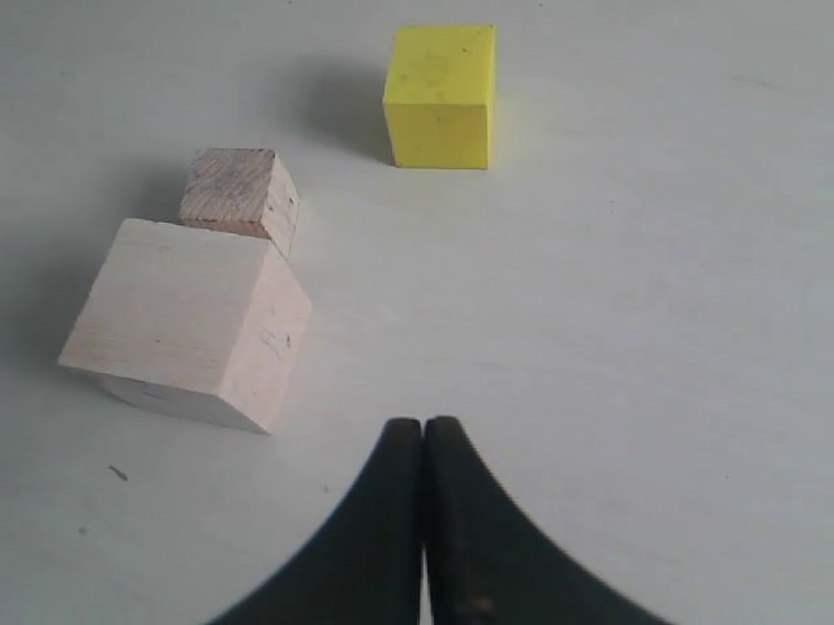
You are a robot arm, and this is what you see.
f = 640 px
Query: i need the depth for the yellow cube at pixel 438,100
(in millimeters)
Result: The yellow cube at pixel 438,100 sits about 364mm away.
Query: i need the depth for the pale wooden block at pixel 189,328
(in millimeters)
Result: The pale wooden block at pixel 189,328 sits about 297mm away.
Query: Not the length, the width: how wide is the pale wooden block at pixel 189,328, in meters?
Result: About 0.108m.
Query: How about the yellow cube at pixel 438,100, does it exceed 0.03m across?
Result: yes
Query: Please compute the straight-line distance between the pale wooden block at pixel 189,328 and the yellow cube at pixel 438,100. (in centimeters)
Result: Looks like 18.4cm.
